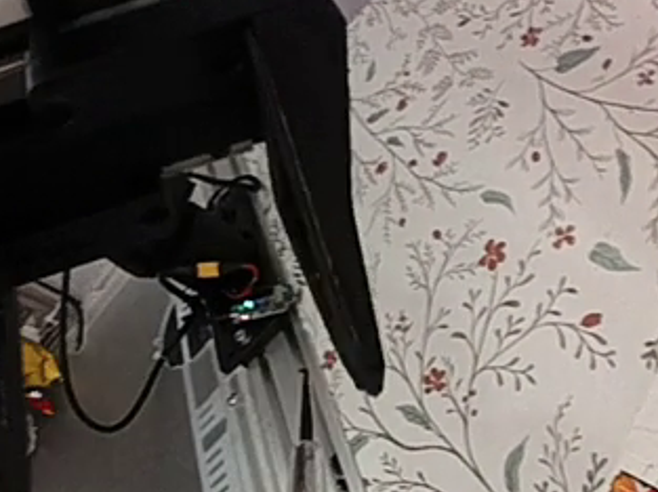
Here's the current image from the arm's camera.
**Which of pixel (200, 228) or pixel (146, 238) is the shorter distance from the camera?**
pixel (146, 238)

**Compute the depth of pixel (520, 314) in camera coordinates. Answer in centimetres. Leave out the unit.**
36.2

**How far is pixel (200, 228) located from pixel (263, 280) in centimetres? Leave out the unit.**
6.5

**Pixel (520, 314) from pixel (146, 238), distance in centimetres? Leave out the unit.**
23.1

